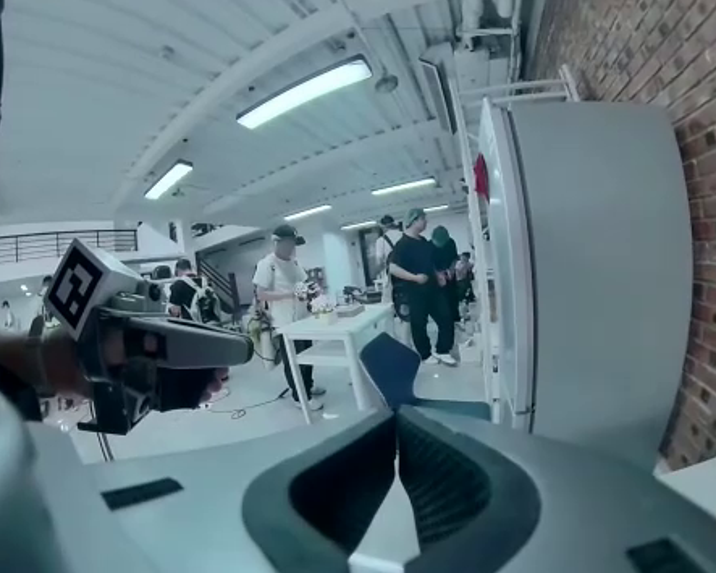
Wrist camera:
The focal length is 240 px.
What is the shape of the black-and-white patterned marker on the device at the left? Square
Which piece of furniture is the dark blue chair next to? The dark blue chair is next to a white table.
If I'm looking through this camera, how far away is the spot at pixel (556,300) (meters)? Roughly 0.47 metres.
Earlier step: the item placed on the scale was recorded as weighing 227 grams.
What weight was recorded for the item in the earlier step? 227 grams
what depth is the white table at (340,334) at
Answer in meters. Maybe 1.44 metres.
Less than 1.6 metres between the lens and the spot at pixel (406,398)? yes
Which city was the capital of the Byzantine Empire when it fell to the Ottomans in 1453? The capital of the Byzantine Empire at that time was Constantinople.
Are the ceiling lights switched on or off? Switched on
